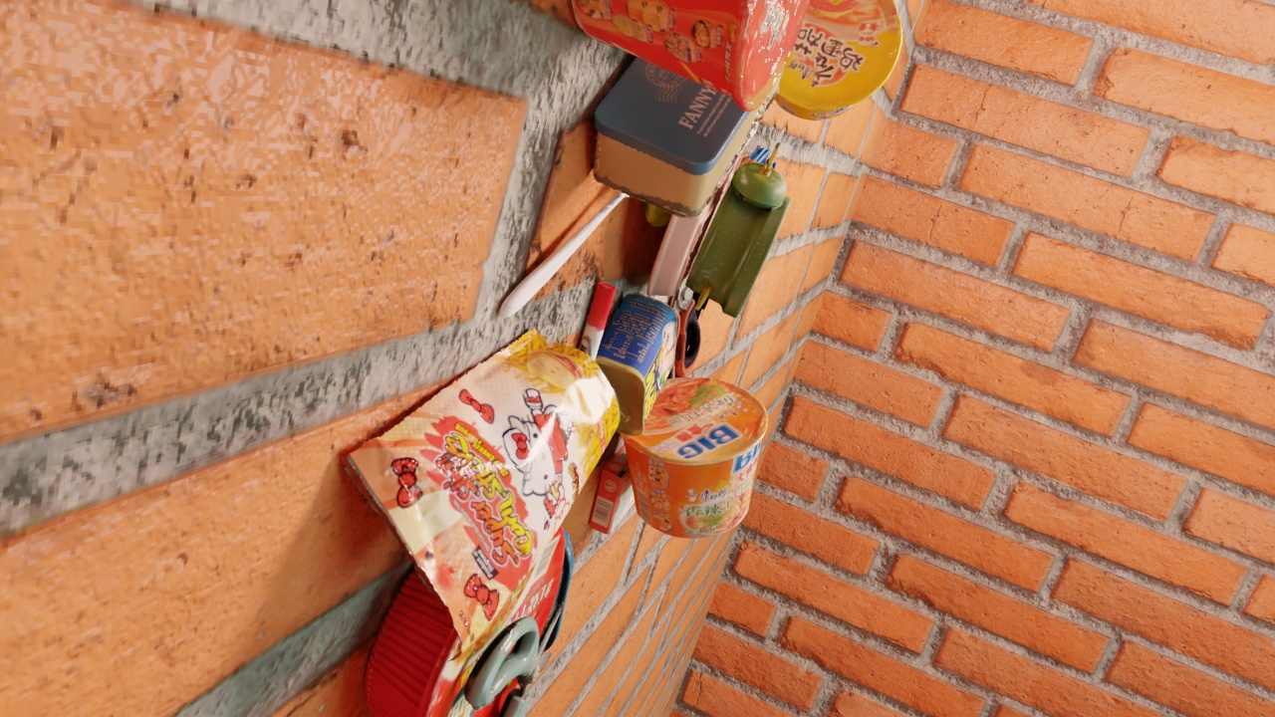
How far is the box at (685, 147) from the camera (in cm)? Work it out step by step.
Edge pixels: (596, 108), (731, 165)
True size ~ 10.1 cm
Apparent size = sqrt((731 - 596)**2 + (165 - 108)**2) = 147 px
Focal length ~ 910 px
Distance from the camera = focal length * true size / apparent size = 910 * 10.1 / 147 = 62.5 cm
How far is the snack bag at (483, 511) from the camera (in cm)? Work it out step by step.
Edge pixels: (400, 541), (615, 392)
True size ~ 15.6 cm
Apparent size = sqrt((615 - 400)**2 + (541 - 392)**2) = 262 px
Distance from the camera = focal length * true size / apparent size = 910 * 15.6 / 262 = 54.2 cm
